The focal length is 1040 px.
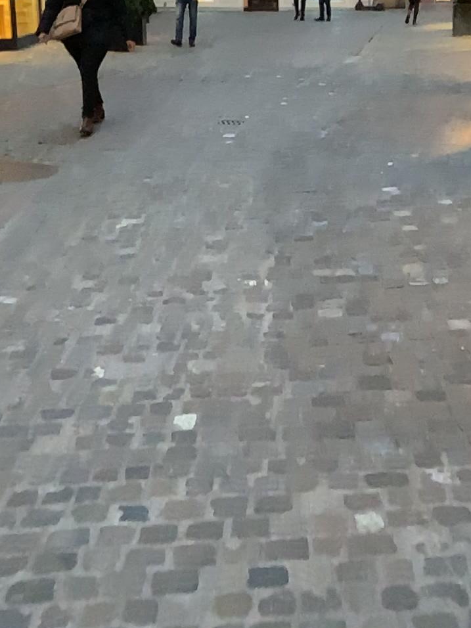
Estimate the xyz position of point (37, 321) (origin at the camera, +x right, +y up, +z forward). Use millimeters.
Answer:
(-747, -28, 3996)

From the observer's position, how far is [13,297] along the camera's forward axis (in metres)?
4.30

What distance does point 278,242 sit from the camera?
4.88 meters

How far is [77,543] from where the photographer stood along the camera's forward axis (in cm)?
245

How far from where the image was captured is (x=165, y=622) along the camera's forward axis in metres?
2.15

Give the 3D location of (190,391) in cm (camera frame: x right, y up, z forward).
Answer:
(-14, -24, 329)

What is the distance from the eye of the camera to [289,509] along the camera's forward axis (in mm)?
2560

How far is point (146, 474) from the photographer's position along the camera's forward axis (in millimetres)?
2770

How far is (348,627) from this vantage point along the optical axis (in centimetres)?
210

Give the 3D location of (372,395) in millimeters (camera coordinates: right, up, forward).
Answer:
(421, -250, 3201)

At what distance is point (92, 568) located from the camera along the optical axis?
2351 mm

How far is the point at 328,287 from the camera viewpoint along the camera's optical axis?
13.9ft
